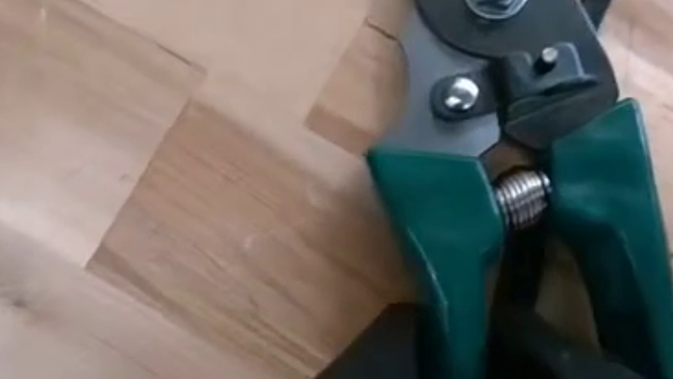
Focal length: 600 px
From the viewpoint of this photo, the green-handled pruner at (517, 168) is 10.3 cm away.
From where the picture was taken, the spot at pixel (74, 378) is about 11.5 cm away.
Between the green-handled pruner at (517, 168) and the spot at pixel (427, 22), the distance is 3.3 cm.
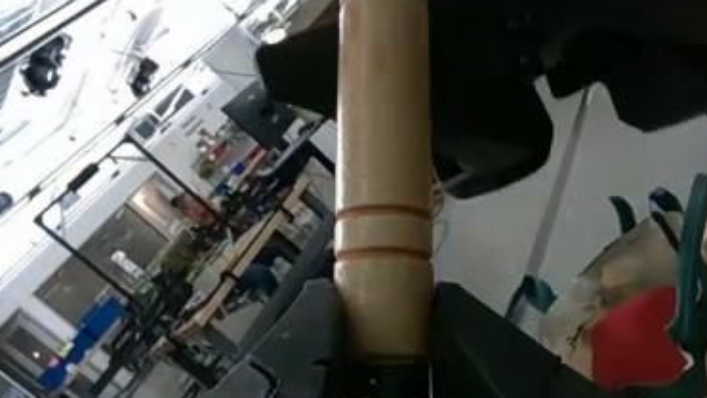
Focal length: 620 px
From the viewpoint of this photo, the spot at pixel (444, 294) is 9.7 cm away.
From where the picture was taken, the spot at pixel (681, 136) is about 262.6 cm away.
Between the spot at pixel (681, 136) and the wooden handle at (376, 336), the distance is 289.9 cm.
